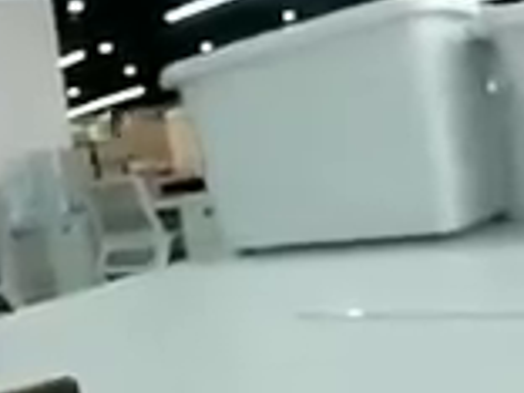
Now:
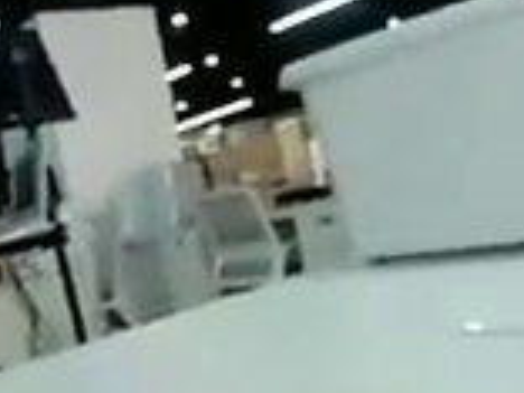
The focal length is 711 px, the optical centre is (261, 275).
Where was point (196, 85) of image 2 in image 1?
[89, 72]
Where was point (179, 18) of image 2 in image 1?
[76, 5]
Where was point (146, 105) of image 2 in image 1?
[38, 92]
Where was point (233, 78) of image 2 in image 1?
[126, 66]
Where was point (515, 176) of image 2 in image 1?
[376, 176]
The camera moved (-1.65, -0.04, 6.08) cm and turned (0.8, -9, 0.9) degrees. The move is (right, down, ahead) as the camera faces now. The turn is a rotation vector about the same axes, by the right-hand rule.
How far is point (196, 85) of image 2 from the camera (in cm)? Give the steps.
Match in image 1: (89, 72)
Lens distortion: too large to triangulate
Depth ≈ 512.7 cm
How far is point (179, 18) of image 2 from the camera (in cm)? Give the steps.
Match in image 1: (76, 5)
Lens distortion: too large to triangulate
Depth ≈ 517.9 cm
